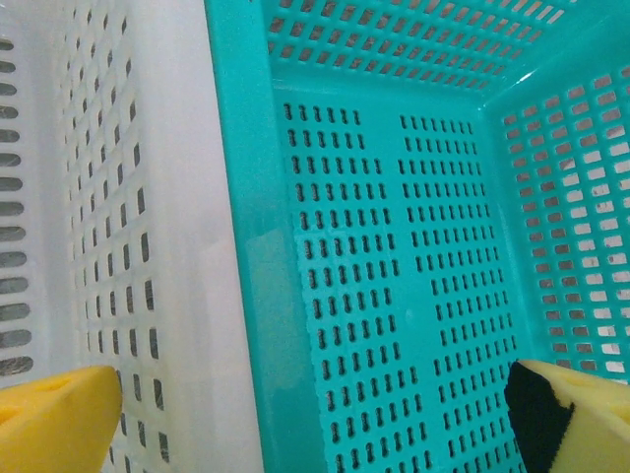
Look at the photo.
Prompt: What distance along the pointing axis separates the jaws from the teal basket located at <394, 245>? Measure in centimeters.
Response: The fingertips would draw even with the teal basket located at <394, 245> after a forward move of 13.1 centimeters.

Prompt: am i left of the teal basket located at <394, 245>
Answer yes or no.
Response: yes

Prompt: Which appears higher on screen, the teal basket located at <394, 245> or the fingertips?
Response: The teal basket located at <394, 245> is higher in the photo.

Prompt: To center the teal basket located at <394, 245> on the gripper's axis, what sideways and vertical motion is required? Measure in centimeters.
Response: The alignment correction needed for the teal basket located at <394, 245> in gripper coordinates is 4.5 centimeters to the right and 3.0 centimeters down.

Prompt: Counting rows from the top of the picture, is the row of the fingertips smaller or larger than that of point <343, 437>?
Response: The row number is smaller for the fingertips.

